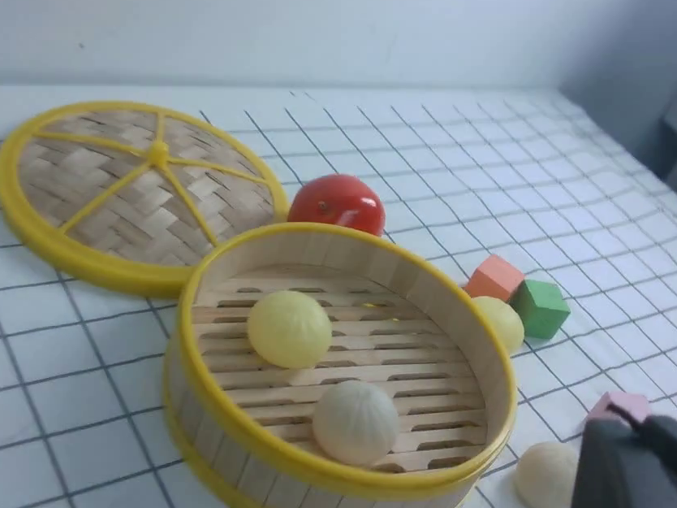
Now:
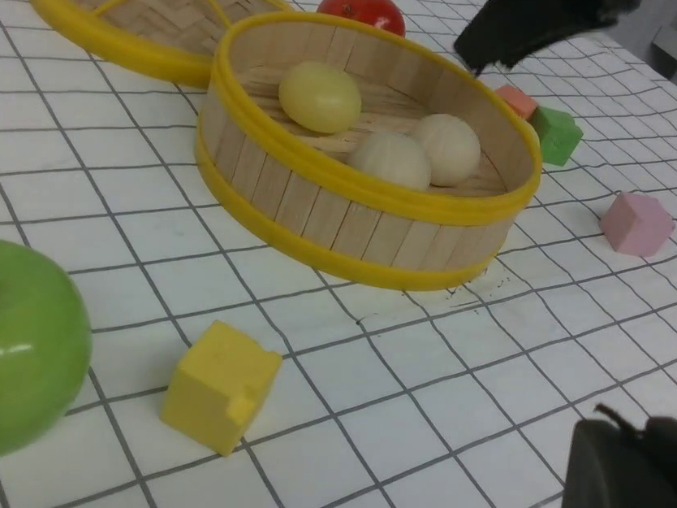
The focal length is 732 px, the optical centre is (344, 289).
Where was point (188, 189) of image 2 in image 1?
[150, 445]
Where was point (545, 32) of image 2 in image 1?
moved
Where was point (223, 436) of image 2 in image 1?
out of view
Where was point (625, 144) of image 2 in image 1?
[619, 295]
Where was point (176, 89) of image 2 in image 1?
[147, 305]
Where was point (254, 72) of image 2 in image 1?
[226, 287]
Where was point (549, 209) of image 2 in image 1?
[534, 404]
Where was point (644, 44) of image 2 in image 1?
[652, 119]
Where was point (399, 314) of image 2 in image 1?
out of view
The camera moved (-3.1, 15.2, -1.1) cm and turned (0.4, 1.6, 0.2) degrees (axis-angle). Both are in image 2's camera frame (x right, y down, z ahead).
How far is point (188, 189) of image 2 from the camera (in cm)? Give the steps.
In image 1: (150, 445)
Lens distortion: small
With the camera's turn undone = (150, 445) rotated by (-0.4, -1.6, -0.2) degrees = (128, 452)
Shift in y = 452 - 189 = 263 px
Pixels from centre = 452 - 289 = 163 px
Depth = (focal length × move down - pixels from centre × move ahead) / shift = (732 × 15.2 - 163 × (-1.1)) / 263 = (11126.4 - (-179.3)) / 263 = 11305.7 / 263 = 43.0 cm
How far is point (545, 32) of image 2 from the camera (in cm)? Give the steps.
In image 1: it moved, so can't triangulate
Estimated depth ≈ 40.9 cm
